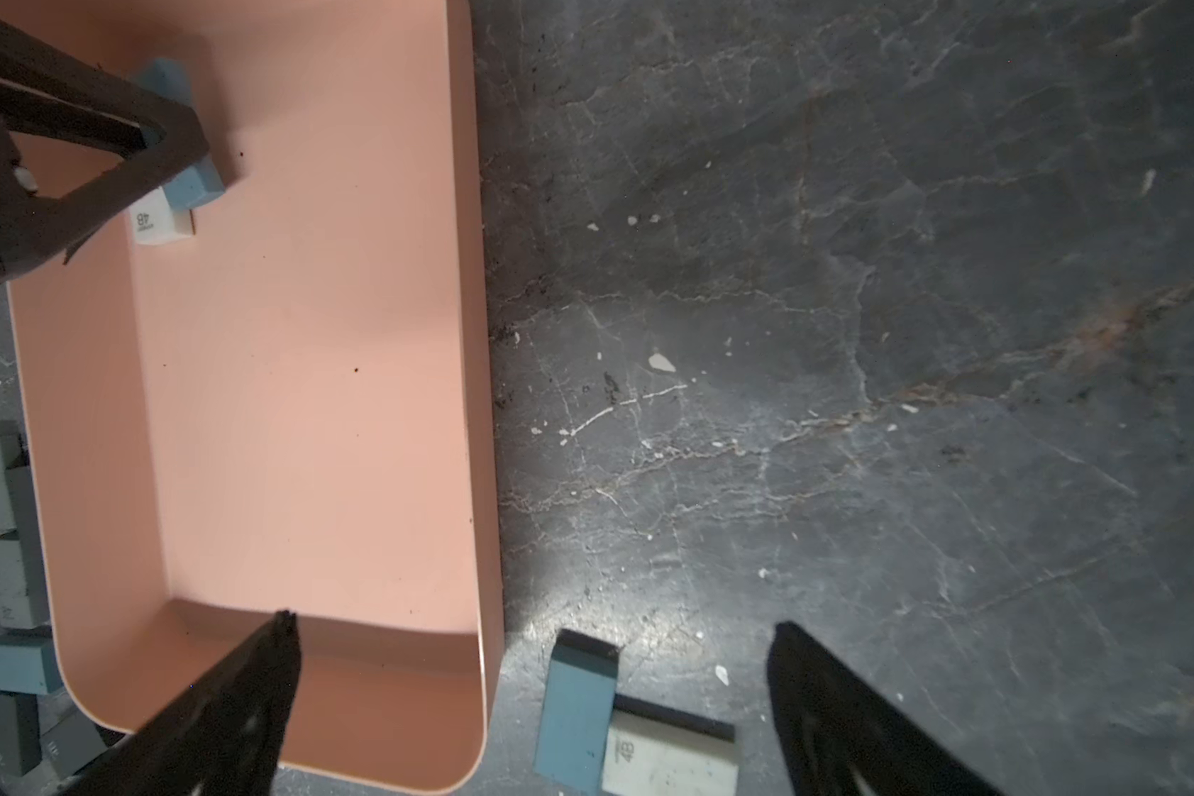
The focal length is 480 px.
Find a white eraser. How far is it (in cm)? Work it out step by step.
Pixel: (665, 758)
Opposite edges: (607, 752), (737, 766)
Size in the image = sqrt((737 - 607)^2 + (766 - 752)^2) = 131 px
Physical size ≈ 4.6 cm
Distance = focal length * physical size / size in the image = 480 * 4.6 / 131 = 16.9 cm
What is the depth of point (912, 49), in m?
0.146
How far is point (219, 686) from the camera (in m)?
0.074
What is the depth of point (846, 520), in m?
0.158
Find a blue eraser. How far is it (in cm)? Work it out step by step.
Pixel: (584, 664)
Opposite edges: (542, 707), (610, 718)
Size in the image = sqrt((610 - 542)^2 + (718 - 707)^2) = 69 px
Physical size ≈ 2.5 cm
Distance = focal length * physical size / size in the image = 480 * 2.5 / 69 = 17.4 cm
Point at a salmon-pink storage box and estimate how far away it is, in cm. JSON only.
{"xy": [253, 372], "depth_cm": 20.7}
